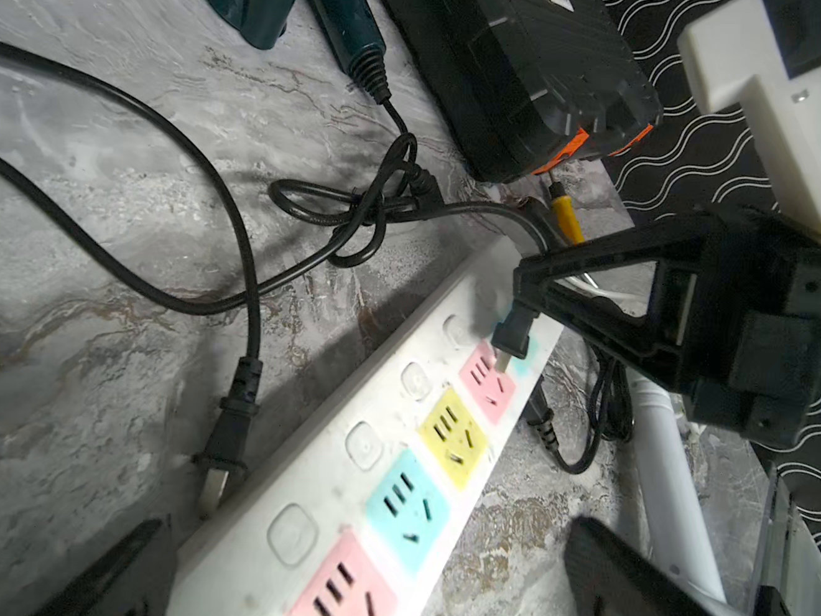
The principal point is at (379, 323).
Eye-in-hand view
Q: How far and in which direction is the plug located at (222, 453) from the gripper's fingertips? Give it as x, y, z in millimetres using camera axes x right, y down, z forward.
A: -54, -2, 53
Q: Describe the power strip's position with the gripper's fingertips as the reference point: three values x, y, z in millimetres, camera axes x right, y down, z forward.
A: -21, 30, 39
